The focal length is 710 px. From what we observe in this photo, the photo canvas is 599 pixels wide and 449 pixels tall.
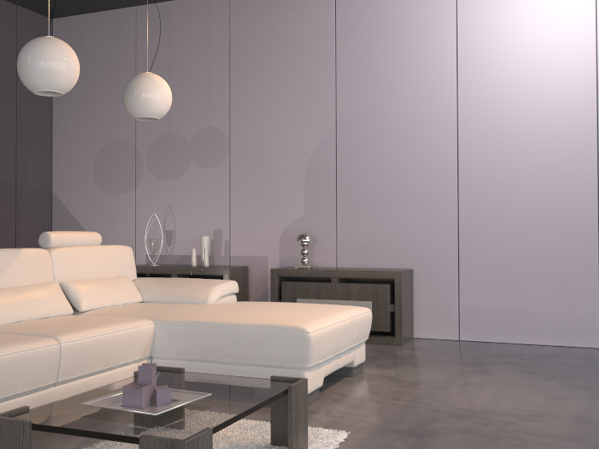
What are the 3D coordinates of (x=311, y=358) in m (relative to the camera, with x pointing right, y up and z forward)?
(0.06, -0.64, 3.42)

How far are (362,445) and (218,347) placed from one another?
1037 mm

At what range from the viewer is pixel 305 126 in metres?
6.02

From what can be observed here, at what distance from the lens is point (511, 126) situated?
5.39m

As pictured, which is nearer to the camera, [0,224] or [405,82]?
[405,82]

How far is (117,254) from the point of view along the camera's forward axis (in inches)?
179

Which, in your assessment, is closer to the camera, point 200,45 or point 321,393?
point 321,393

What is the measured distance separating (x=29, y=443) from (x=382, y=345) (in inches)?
138

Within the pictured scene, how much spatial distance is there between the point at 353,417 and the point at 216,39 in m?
4.14

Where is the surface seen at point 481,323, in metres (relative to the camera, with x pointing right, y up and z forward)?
(1.40, -0.76, 5.46)

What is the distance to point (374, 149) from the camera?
5.79m

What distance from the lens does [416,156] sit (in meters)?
5.66

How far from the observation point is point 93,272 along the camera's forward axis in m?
4.29

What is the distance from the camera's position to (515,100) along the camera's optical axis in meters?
5.38

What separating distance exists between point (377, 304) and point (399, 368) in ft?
3.18

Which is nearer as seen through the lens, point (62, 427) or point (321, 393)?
point (62, 427)

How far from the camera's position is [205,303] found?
431 centimetres

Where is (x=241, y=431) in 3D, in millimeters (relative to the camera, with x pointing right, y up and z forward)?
(-240, -864, 2955)

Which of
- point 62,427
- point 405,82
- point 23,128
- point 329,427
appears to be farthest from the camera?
point 23,128

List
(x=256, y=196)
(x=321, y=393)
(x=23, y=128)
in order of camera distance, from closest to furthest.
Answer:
(x=321, y=393)
(x=256, y=196)
(x=23, y=128)

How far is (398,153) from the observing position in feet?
18.8

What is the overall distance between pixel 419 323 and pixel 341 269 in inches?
30.2

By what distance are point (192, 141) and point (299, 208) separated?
1222mm
